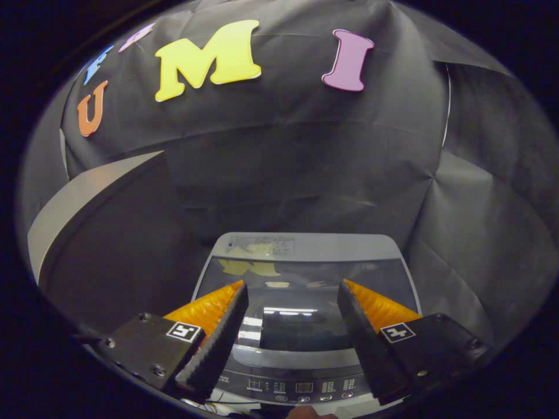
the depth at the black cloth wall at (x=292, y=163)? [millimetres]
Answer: 663
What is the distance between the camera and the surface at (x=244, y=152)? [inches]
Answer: 24.6
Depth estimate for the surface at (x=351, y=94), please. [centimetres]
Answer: 46.2
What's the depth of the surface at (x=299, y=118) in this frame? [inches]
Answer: 21.1
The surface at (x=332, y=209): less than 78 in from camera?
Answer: yes
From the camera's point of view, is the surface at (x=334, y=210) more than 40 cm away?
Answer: yes
